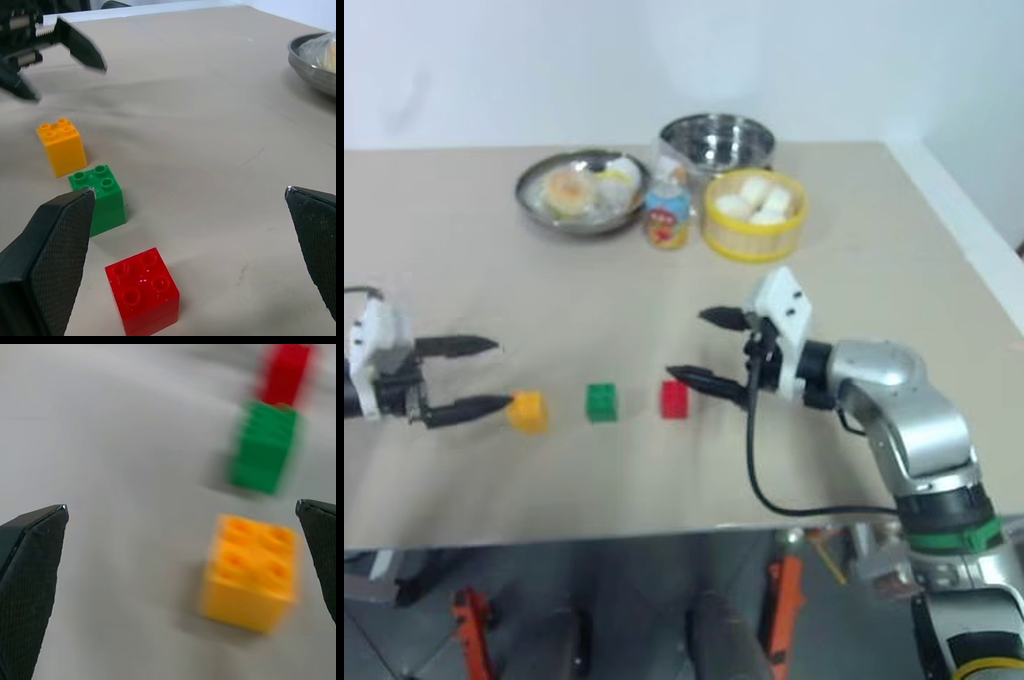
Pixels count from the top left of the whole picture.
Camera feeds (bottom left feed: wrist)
### How wide is the yellow-orange cube @ (252, 570), for grasping purposes (mm)?
32

### Find the distance between the yellow-orange cube @ (252, 570) and the camera. Give it in mm.
121

